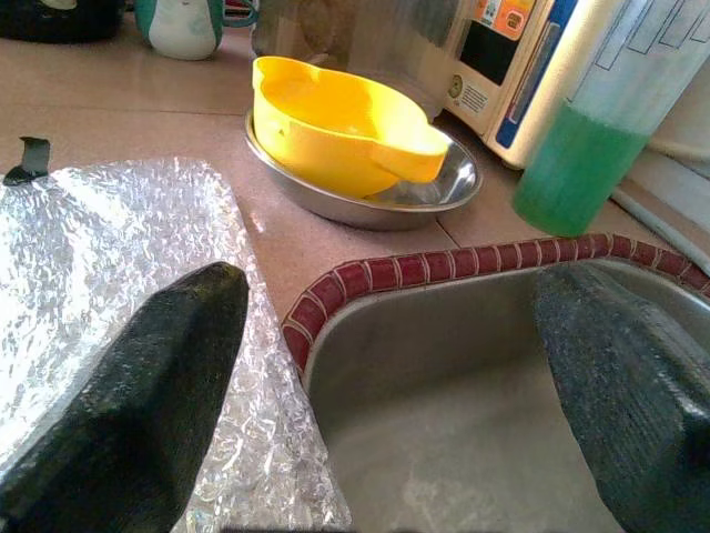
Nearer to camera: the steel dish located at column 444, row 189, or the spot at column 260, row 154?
The spot at column 260, row 154 is nearer.
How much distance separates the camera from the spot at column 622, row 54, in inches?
I'd estimate 10.0 inches.
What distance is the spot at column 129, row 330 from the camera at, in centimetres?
Around 6.8 centimetres.
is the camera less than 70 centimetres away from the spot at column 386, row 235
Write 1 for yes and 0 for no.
1
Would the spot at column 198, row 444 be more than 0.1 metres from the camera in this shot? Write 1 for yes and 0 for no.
0
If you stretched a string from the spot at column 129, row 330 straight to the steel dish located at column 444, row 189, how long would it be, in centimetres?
Somewhere around 26.9 centimetres.
